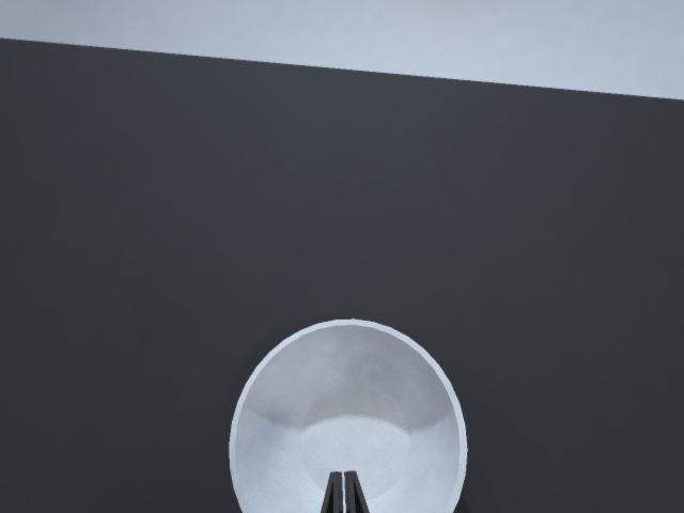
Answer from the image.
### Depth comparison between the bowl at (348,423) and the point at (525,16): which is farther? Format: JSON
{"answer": "point at (525,16)"}

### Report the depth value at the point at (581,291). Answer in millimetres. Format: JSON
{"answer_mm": 238}

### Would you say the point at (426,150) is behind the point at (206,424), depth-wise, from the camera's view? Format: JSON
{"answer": true}

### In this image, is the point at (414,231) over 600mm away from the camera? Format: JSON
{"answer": false}

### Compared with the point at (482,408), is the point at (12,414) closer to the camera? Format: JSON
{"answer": false}

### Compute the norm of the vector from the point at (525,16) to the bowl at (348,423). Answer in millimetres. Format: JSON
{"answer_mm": 1468}

